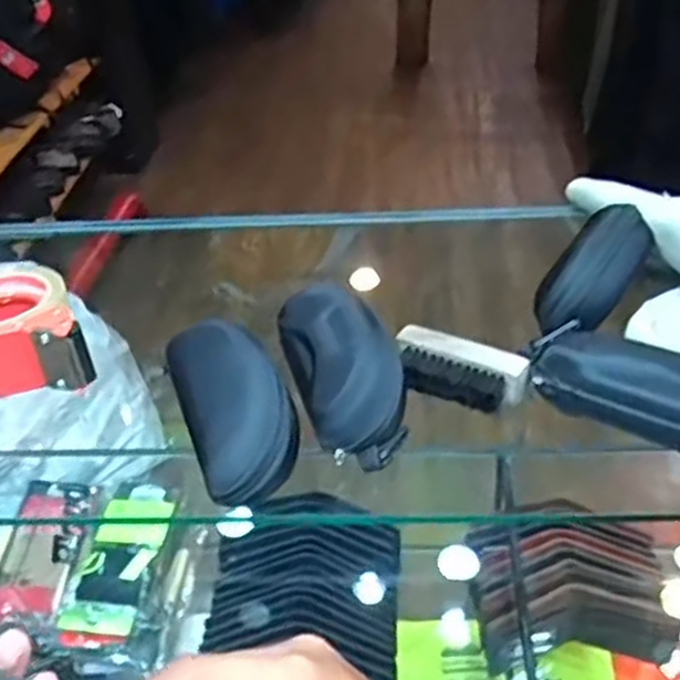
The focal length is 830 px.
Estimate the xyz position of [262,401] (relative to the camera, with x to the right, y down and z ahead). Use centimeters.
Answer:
(-4.9, 4.0, 53.1)

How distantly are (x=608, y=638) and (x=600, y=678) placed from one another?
0.480ft

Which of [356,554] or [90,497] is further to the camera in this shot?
[90,497]

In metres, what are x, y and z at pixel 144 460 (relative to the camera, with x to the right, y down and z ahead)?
(-0.255, 0.157, 1.079)

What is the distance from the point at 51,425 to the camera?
75.78 inches

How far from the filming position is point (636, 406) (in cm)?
53.3

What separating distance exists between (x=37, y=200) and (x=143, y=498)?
6.526 ft

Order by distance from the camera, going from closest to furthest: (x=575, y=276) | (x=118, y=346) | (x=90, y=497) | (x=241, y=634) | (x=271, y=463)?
1. (x=271, y=463)
2. (x=575, y=276)
3. (x=241, y=634)
4. (x=90, y=497)
5. (x=118, y=346)

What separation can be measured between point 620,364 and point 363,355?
0.575 ft

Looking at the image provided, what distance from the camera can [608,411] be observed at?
0.546m

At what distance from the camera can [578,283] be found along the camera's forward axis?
2.051 feet

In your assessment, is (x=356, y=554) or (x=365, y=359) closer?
(x=365, y=359)

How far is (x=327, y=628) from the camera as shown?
0.898 meters

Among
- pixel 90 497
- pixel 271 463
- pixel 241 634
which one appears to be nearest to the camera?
pixel 271 463

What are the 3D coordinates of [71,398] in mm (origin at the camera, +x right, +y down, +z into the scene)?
(-628, 138, 1945)

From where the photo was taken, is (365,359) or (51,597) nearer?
(365,359)

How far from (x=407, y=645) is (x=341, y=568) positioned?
24.5 centimetres

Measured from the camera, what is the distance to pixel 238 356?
0.561 metres

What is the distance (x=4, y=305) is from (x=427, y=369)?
342 mm

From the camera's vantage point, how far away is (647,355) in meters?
0.563

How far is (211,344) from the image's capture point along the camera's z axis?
57.7 centimetres

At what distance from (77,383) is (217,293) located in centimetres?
214.5

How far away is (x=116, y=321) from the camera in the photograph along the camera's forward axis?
2.775 metres
